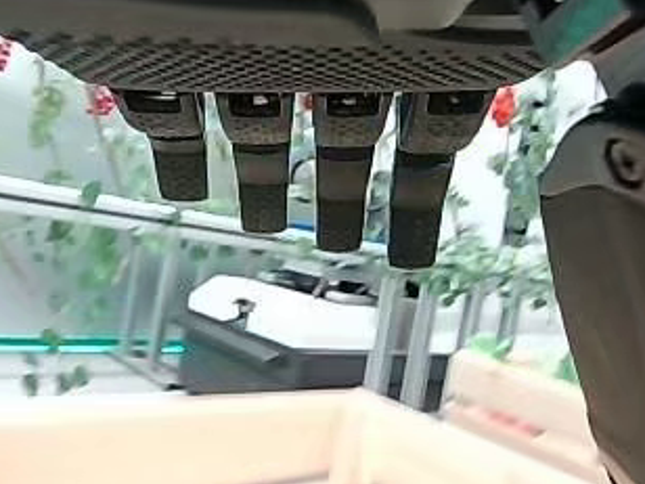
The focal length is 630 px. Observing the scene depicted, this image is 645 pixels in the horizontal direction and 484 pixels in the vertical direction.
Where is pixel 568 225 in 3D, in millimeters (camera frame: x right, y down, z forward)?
(29, -2, 76)

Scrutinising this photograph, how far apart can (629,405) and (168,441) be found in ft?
1.102

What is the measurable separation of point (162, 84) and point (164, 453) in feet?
1.051

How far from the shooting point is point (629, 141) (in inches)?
2.51

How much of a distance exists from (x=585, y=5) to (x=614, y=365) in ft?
0.136

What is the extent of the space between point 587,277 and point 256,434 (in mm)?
365

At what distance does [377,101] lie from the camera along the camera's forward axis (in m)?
0.129

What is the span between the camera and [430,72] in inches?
3.15

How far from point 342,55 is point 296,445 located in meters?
0.393

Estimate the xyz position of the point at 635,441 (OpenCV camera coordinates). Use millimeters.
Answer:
(38, 24, 78)

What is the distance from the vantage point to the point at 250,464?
410mm

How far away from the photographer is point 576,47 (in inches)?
2.51

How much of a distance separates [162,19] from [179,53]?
1.9 centimetres

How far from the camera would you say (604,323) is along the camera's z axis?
7.6cm

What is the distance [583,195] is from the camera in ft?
0.237

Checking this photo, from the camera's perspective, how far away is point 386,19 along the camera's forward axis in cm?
6.5

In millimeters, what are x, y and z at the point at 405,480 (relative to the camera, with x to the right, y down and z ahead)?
(57, 162, 423)

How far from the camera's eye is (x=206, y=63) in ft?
0.280
